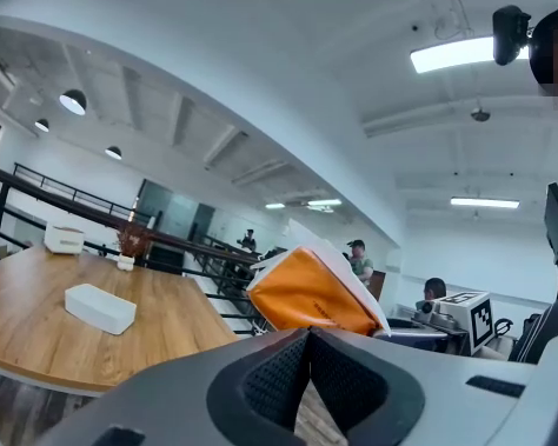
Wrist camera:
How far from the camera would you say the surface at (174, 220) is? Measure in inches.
272 in
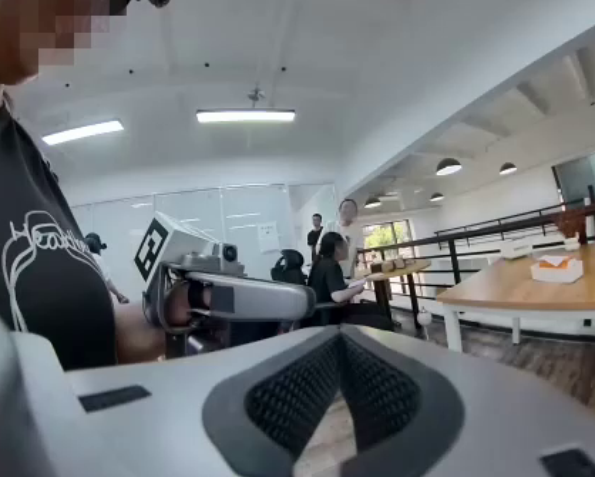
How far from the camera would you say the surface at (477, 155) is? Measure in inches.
225 in
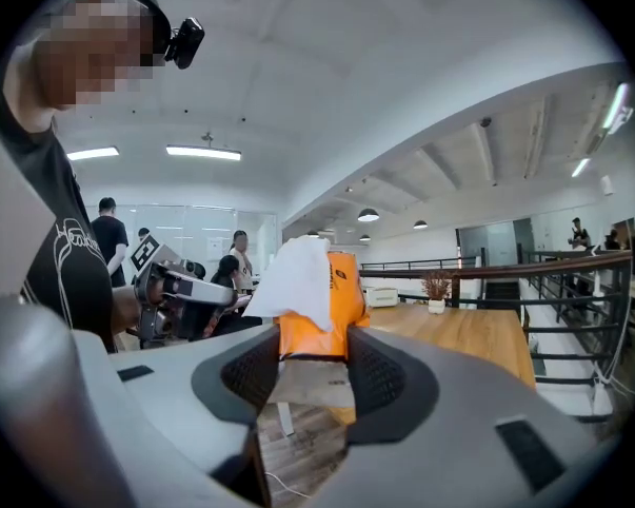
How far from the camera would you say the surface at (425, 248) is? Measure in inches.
255 in
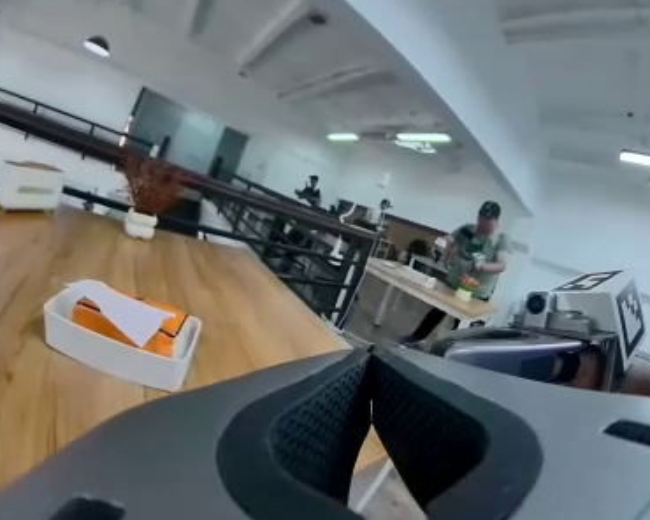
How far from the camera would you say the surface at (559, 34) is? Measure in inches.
59 in
